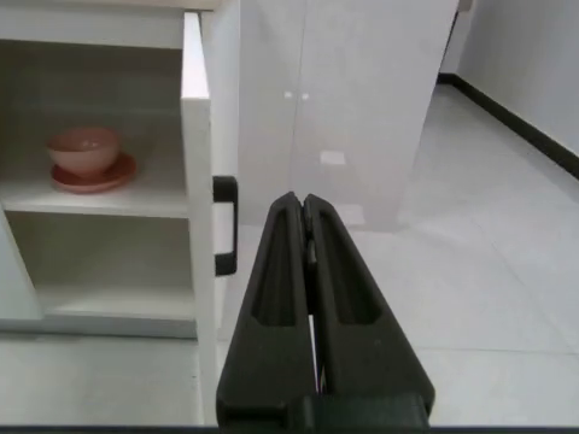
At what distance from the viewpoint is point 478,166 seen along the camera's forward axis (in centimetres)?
174.2

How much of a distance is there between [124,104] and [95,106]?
78 mm

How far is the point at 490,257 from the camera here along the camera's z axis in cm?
128.8

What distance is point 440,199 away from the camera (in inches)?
60.08

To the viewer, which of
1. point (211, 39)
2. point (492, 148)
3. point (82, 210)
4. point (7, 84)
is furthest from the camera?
point (492, 148)

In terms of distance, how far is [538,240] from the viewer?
137.7cm

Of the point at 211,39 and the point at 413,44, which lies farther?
the point at 413,44

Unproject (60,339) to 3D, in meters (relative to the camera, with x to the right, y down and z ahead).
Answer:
(-0.552, 0.297, 0.936)

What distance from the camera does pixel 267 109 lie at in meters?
1.220

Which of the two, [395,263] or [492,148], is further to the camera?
[492,148]

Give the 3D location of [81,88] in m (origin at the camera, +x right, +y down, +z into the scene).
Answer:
(-0.542, -0.335, 1.014)

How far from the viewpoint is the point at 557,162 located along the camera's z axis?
1.935 meters

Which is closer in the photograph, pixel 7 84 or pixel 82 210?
pixel 82 210

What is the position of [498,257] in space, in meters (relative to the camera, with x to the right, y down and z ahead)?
(0.667, 0.130, 1.291)

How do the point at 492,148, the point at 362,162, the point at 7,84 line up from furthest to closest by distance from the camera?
the point at 492,148 > the point at 362,162 > the point at 7,84

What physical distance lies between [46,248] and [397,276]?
38.31 inches

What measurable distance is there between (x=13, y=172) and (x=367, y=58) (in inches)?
36.66

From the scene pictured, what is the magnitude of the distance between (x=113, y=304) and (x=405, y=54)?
3.325ft

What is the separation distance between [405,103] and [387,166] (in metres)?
0.218

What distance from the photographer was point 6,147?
0.869 metres

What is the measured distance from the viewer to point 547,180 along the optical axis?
1694 mm

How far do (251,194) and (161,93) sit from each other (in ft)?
1.547

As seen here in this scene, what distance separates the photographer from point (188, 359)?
3.010ft
